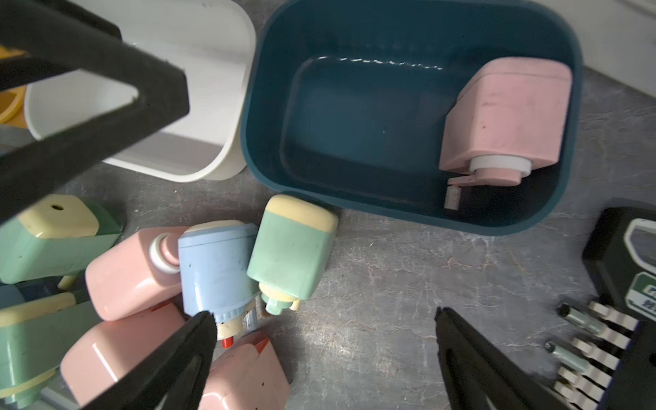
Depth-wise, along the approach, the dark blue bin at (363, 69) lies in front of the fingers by 22 centimetres.
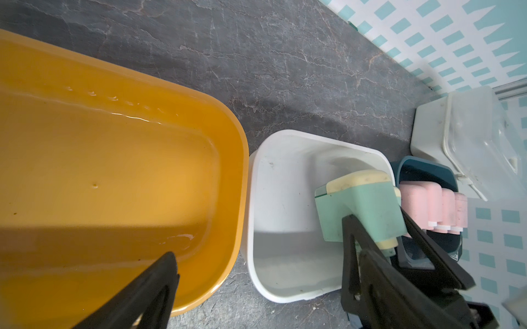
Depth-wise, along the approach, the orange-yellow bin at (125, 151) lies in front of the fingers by 10 centimetres.
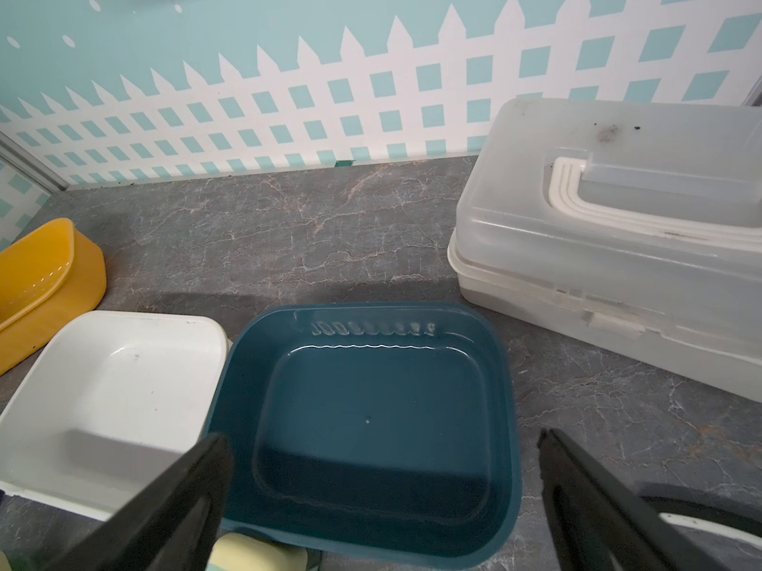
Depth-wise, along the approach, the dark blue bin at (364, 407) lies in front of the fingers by 16 centimetres.
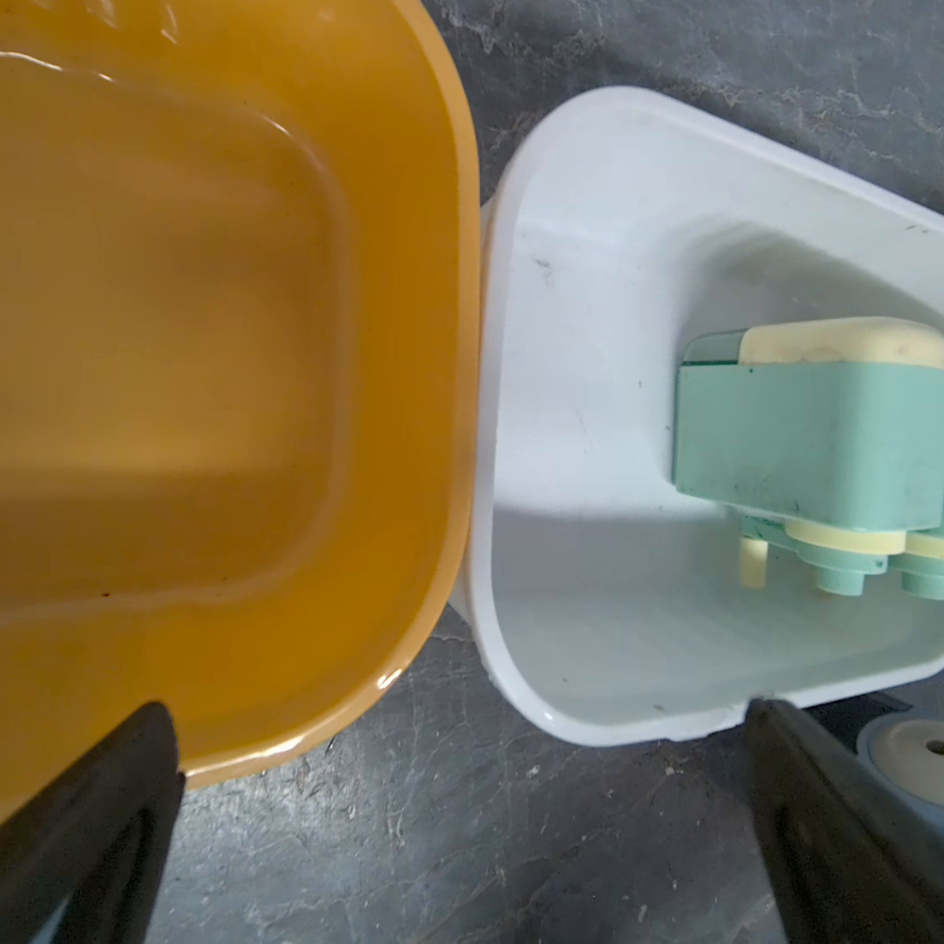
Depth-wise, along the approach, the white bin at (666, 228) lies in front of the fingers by 16 centimetres.
